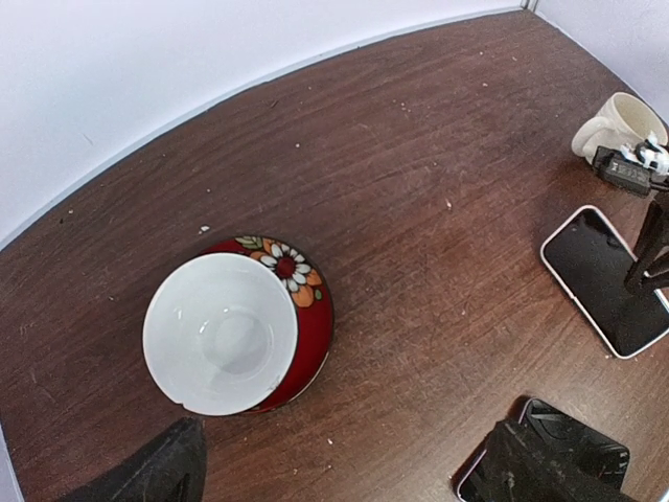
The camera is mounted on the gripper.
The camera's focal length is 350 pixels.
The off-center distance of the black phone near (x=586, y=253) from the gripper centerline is 25.1 cm to the right.
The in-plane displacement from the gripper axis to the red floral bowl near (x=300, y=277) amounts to 4.1 cm to the left and 5.3 cm down.
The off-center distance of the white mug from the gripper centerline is 31.6 cm to the right.
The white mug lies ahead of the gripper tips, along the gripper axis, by 27.9 cm.
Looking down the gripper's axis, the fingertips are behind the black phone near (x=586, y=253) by 22.5 cm.
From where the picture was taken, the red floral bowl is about 30.7 cm away.
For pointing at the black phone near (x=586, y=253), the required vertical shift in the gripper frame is down.
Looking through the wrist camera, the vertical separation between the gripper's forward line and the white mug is 9.9 cm up.
